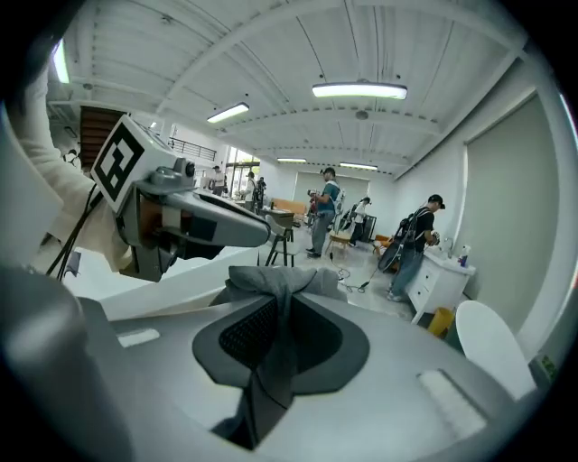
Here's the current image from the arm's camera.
- Looking at this photo, is the spot at (x=283, y=185) or the spot at (x=404, y=280) farther from where the picture was taken?
- the spot at (x=283, y=185)
- Looking at this photo, is the spot at (x=363, y=130) or the spot at (x=198, y=131) farther from where the picture was taken?
- the spot at (x=198, y=131)
- Looking at this photo, is the spot at (x=337, y=130) or the spot at (x=218, y=281) farther from where the picture was taken?
- the spot at (x=337, y=130)
- Distance, the spot at (x=404, y=280) to the spot at (x=218, y=281)? A rough figure will do.
- 2.3 m
- Range to the spot at (x=380, y=149)? A rough figure will do.
- 2.9 m
- I'd like to know the distance between the spot at (x=337, y=130) and the spot at (x=283, y=185). A rough figure will do.
- 2.7 m
- What's the spatial distance between the spot at (x=380, y=149) and the spot at (x=363, y=130)? A rough figure will do.
- 1.0 m
